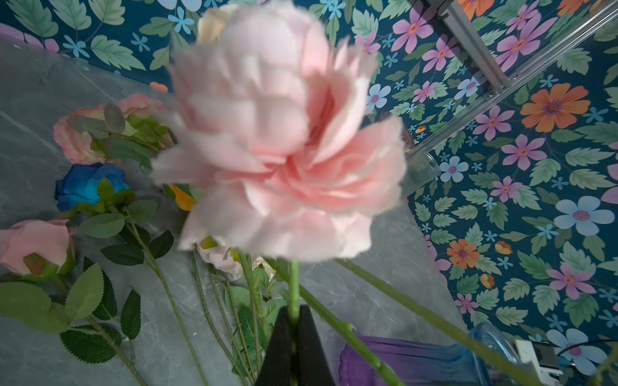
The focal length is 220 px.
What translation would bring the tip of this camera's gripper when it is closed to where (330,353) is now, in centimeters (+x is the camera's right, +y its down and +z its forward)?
(5.7, 19.7, 26.8)

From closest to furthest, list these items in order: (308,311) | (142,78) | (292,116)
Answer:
(292,116)
(308,311)
(142,78)

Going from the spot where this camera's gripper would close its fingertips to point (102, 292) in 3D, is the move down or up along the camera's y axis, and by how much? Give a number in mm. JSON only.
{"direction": "down", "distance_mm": 47}

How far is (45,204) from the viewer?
0.26 m

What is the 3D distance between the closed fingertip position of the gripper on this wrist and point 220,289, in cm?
26.2

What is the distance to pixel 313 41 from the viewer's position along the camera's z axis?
0.06 m

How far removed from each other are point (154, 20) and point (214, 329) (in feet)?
1.56

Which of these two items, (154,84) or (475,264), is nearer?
(154,84)

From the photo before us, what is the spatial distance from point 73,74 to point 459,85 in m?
0.90

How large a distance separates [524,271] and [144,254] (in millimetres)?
893

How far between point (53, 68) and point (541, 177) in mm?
1093

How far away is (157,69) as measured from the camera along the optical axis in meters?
0.43

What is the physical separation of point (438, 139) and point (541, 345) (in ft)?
2.05

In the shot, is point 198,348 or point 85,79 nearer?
point 198,348

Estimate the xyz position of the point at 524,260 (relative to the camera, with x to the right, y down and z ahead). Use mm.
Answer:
(630, 166, 594)

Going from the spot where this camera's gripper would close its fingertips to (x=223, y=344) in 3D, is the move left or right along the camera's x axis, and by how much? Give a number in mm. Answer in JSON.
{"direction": "left", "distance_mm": 96}

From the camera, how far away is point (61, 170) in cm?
28.4

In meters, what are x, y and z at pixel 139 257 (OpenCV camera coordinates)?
(-0.190, 0.070, 0.261)

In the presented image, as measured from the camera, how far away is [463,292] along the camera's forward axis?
69.4 centimetres

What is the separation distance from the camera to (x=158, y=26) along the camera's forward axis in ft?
1.24

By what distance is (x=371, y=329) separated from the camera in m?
0.43

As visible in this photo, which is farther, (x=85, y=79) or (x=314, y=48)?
(x=85, y=79)

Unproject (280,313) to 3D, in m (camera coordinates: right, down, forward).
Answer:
(-0.006, 0.042, 0.082)

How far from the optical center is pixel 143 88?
427 mm

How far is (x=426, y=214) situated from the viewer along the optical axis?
0.81 m

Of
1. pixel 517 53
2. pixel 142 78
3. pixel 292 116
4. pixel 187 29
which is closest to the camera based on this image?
pixel 292 116

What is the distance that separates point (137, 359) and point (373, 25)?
2.115ft
